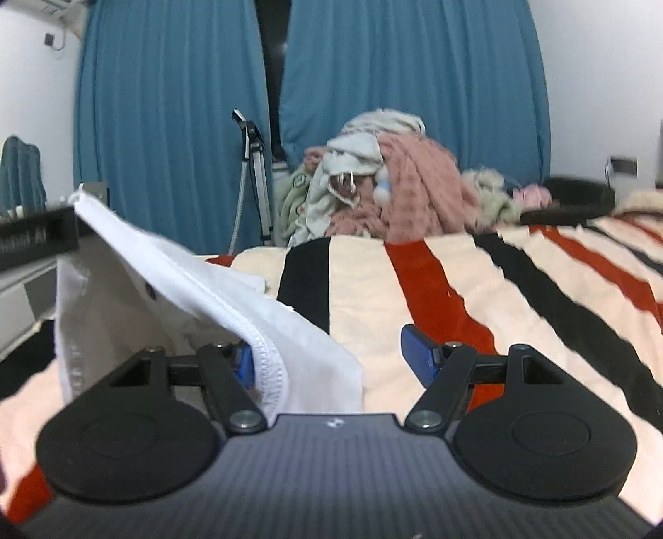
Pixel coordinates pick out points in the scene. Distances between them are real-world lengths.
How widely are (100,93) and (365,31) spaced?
5.973 ft

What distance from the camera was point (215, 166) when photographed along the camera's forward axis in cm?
162.5

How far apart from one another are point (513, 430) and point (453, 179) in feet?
3.812

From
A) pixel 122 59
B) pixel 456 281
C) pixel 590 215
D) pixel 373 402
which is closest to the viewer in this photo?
pixel 373 402

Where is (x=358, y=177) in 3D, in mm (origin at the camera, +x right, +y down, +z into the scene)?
(80, -307, 1152)

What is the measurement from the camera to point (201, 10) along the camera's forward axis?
1.313 m

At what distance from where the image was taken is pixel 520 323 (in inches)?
14.07

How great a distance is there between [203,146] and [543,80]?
82.17 inches

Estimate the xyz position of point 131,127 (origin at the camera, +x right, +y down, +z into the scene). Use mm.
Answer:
(-1344, -845, 1542)

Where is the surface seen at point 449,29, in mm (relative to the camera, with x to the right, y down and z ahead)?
(627, -1270, 1284)

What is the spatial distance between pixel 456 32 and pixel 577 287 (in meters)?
1.611

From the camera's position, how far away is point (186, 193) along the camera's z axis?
167.3 cm

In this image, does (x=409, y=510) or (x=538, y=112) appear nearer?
(x=409, y=510)

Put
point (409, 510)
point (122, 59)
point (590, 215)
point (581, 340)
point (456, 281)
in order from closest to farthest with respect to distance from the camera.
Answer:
1. point (409, 510)
2. point (581, 340)
3. point (456, 281)
4. point (590, 215)
5. point (122, 59)

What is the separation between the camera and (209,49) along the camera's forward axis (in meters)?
1.410

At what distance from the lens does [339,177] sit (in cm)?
115.0

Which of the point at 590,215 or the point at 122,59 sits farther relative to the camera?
the point at 122,59

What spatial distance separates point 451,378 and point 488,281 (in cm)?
45.8

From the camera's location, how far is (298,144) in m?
1.559

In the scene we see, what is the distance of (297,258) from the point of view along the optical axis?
0.573 m

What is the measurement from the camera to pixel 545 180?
1.473 metres

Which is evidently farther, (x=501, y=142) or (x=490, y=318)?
(x=501, y=142)

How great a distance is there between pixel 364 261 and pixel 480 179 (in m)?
1.082
